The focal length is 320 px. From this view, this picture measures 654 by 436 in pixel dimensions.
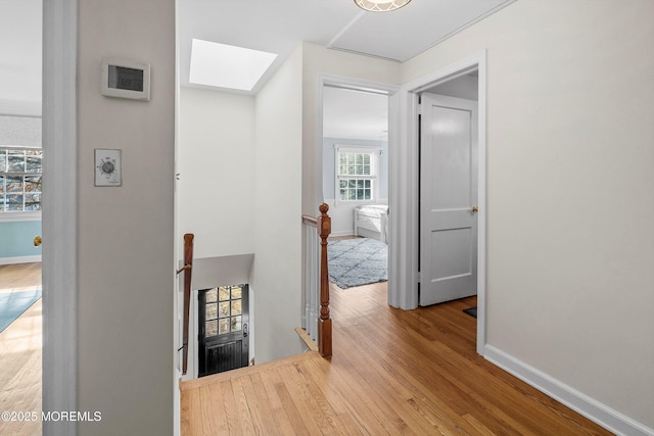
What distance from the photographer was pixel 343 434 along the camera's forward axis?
1.49m

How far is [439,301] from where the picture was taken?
124 inches

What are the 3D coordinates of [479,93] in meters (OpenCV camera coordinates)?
(1.07, -0.87, 2.21)

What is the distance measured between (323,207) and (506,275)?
1275 millimetres

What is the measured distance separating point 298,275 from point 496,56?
215cm

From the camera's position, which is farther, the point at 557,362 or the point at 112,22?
the point at 557,362

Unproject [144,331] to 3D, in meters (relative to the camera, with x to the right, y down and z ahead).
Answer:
(-0.68, 0.42, 1.18)

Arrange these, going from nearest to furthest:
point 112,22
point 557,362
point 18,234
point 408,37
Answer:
1. point 112,22
2. point 557,362
3. point 408,37
4. point 18,234

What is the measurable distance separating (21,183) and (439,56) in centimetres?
650

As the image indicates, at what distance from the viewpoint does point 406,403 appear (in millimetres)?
1699

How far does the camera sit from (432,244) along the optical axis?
3.05 meters

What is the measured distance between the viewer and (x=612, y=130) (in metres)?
1.51

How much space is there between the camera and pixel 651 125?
54.4 inches

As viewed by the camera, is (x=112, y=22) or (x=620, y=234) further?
(x=620, y=234)

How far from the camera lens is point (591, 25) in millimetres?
1582

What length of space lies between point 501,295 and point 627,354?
68 centimetres

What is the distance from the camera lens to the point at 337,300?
10.9 feet

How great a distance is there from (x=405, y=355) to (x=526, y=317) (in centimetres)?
81

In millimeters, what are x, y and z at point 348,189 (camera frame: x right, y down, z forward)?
(538, -701, 7742)

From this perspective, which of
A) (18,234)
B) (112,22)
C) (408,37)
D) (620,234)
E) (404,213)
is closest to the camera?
(112,22)

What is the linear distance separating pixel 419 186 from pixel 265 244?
1.97m

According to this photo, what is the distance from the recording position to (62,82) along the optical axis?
3.44 ft

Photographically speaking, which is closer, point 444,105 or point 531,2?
point 531,2
